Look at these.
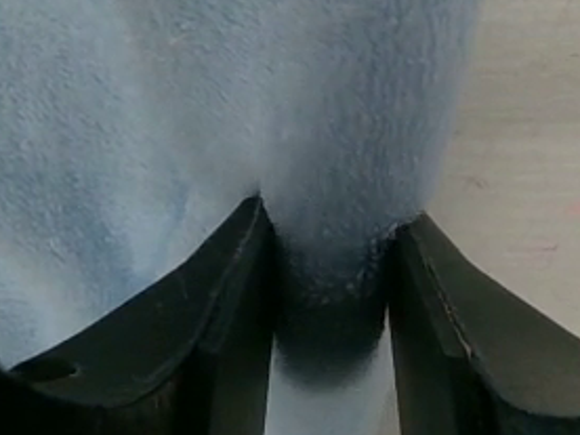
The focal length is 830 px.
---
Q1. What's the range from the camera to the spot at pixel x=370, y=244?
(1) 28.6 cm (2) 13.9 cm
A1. (2) 13.9 cm

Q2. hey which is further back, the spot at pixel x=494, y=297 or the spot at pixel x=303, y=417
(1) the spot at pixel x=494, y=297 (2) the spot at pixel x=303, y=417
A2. (2) the spot at pixel x=303, y=417

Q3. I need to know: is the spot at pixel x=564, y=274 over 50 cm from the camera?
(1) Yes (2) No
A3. (2) No

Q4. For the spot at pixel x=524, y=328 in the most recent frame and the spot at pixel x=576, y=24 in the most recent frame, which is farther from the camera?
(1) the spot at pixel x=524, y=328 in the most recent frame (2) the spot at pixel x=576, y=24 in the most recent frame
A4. (2) the spot at pixel x=576, y=24 in the most recent frame

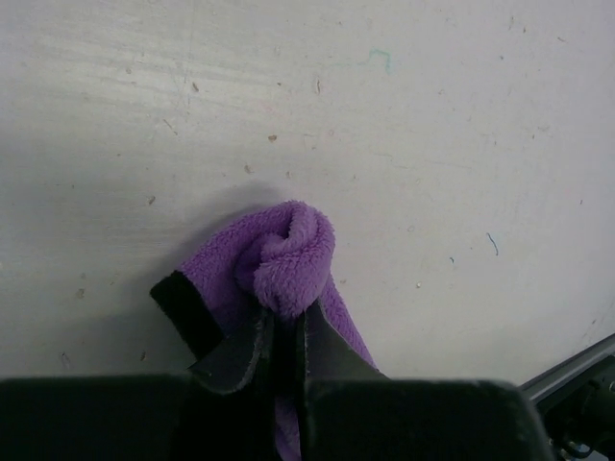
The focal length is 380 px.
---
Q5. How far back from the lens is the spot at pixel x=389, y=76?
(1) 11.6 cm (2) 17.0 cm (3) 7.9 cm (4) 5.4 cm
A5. (2) 17.0 cm

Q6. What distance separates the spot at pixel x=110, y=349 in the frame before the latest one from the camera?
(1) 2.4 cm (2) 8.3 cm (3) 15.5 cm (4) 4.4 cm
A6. (2) 8.3 cm

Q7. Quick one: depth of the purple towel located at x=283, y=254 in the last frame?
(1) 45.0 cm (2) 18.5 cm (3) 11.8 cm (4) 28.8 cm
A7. (3) 11.8 cm

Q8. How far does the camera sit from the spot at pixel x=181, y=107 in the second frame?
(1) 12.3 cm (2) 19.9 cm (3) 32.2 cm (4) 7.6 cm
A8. (1) 12.3 cm

